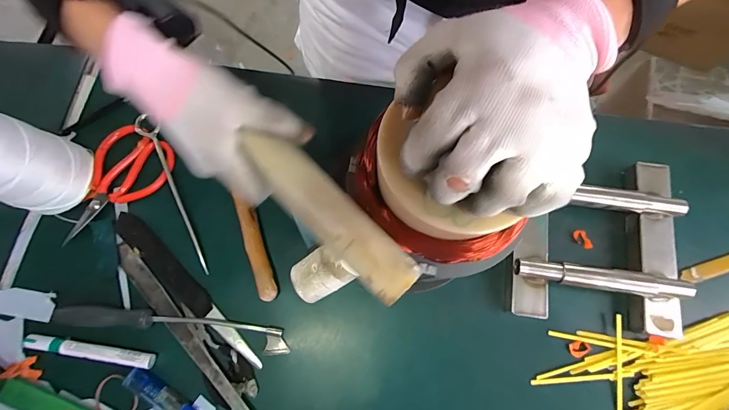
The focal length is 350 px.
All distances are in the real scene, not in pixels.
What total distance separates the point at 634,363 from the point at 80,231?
2.089ft

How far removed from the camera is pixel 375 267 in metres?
0.245

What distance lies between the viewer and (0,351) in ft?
1.260

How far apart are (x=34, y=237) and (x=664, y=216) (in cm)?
72.6

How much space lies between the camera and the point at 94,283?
40.8cm

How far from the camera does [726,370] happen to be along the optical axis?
1.202ft

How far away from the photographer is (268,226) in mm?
427

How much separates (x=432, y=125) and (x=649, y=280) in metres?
0.355

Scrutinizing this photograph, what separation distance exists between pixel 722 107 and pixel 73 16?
1201 millimetres

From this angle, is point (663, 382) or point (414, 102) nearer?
point (414, 102)

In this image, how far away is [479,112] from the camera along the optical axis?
16.3 centimetres

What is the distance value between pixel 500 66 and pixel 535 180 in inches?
2.22

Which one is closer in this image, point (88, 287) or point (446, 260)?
point (446, 260)

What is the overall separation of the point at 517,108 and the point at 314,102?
34.6cm

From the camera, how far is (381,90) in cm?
44.3

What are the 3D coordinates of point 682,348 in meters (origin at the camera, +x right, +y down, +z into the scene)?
(0.341, 0.154, 0.376)

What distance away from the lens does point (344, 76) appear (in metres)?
0.543

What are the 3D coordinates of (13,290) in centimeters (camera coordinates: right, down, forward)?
(-39.6, 9.6, 39.5)

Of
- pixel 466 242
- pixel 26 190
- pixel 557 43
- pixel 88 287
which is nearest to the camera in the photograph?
pixel 557 43

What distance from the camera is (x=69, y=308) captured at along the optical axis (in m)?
0.391

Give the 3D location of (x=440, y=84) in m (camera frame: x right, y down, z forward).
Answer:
(0.042, -0.067, 0.194)

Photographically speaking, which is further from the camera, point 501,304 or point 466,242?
point 501,304

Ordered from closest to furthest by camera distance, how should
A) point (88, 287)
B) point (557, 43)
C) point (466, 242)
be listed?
point (557, 43)
point (466, 242)
point (88, 287)
